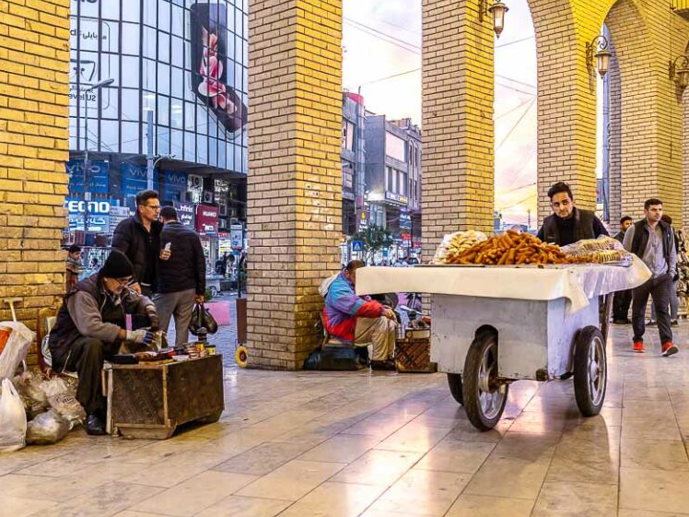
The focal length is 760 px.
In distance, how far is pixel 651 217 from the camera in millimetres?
9286

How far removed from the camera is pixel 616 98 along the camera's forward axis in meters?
16.6

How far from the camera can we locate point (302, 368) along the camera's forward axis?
7.98 metres

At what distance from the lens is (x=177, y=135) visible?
36.2 m

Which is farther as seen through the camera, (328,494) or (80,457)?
(80,457)

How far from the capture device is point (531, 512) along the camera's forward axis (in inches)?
139

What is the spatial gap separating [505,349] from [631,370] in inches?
127

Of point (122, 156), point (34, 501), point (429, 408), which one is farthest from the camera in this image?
point (122, 156)

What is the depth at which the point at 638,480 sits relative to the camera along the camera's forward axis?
4.03 m

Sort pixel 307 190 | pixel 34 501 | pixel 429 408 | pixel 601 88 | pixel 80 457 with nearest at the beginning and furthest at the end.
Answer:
pixel 34 501 < pixel 80 457 < pixel 429 408 < pixel 307 190 < pixel 601 88

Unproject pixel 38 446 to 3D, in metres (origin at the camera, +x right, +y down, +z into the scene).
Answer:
(-1.94, 1.19, 4.85)

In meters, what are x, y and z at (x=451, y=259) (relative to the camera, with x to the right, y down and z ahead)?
(0.78, 0.01, 5.52)

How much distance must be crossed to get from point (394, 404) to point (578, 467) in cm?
205

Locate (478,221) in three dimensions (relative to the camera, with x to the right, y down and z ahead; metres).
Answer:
(1.79, -0.49, 10.19)

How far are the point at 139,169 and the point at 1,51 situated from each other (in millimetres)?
31504

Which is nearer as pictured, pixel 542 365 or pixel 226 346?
pixel 542 365

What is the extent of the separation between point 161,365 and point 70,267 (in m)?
3.11

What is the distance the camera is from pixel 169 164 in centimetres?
3716

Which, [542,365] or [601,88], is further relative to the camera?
[601,88]

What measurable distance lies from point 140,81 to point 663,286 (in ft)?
99.2

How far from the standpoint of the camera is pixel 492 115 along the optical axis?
10511 mm

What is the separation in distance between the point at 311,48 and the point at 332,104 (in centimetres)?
65

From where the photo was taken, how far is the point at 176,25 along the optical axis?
1437 inches
